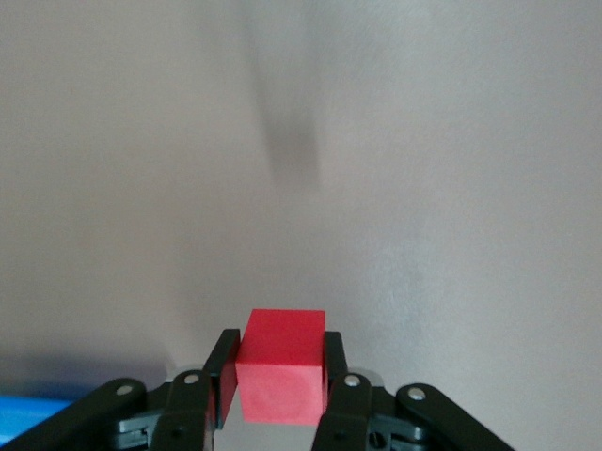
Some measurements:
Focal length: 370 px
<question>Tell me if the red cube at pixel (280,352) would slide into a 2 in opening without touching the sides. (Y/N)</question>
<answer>Y.</answer>
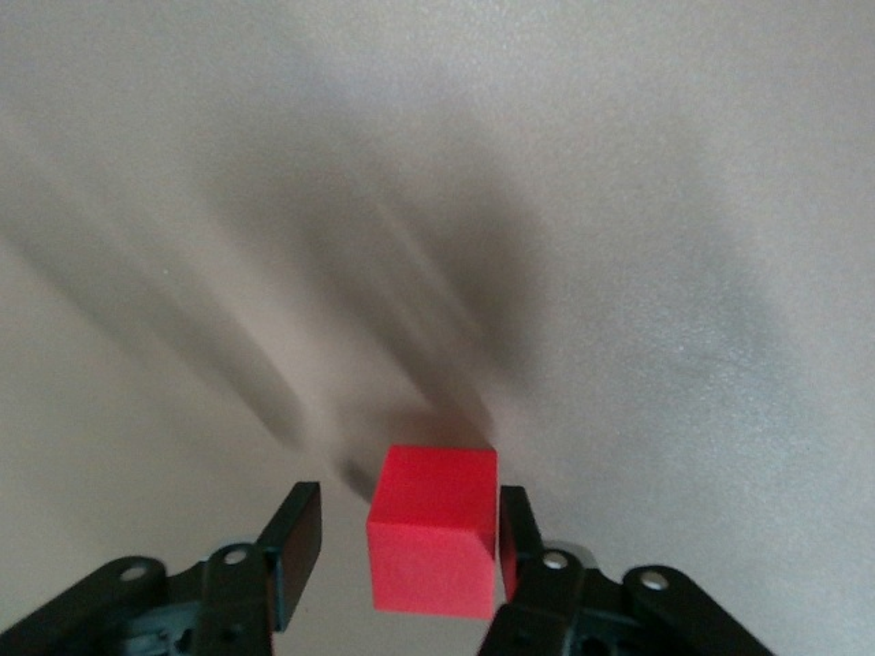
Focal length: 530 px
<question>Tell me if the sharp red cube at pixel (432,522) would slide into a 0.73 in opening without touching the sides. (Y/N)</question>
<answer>N.</answer>
